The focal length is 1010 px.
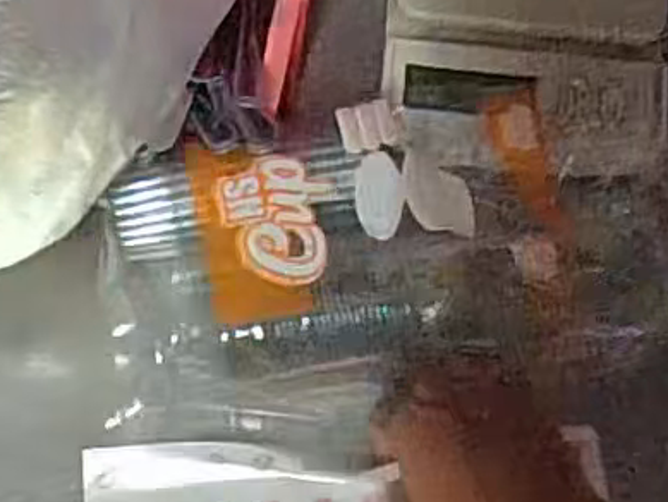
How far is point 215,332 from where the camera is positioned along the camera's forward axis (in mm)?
481

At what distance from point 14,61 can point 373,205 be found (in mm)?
202

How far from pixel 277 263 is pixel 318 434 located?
94 mm

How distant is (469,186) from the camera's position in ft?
1.724

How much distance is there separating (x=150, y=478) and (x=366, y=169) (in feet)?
0.621

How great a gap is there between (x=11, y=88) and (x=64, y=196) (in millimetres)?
82

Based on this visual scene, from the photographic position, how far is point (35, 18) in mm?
343

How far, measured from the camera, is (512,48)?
576 mm

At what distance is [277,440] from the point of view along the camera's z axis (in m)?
0.514

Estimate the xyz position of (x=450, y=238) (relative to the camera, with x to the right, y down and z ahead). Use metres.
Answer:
(0.057, -0.007, 0.500)

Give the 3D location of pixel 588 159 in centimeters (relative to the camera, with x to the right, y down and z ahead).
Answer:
(13.5, -4.9, 54.6)

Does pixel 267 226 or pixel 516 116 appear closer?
pixel 267 226

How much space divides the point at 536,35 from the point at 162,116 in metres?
0.225

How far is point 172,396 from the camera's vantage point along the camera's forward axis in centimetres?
53.0

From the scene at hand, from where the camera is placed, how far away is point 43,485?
57.6cm

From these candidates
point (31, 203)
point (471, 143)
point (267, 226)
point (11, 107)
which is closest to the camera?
point (11, 107)

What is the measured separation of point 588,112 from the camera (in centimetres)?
55.4

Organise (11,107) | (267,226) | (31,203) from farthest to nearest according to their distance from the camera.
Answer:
(267,226) → (31,203) → (11,107)

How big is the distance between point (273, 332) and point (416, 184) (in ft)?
0.340

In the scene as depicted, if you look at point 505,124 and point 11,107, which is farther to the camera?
point 505,124

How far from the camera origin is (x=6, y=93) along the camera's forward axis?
0.372 metres

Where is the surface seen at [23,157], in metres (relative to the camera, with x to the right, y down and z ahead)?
(-0.128, -0.039, 0.407)

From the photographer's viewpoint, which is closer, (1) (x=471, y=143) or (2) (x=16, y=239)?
(2) (x=16, y=239)
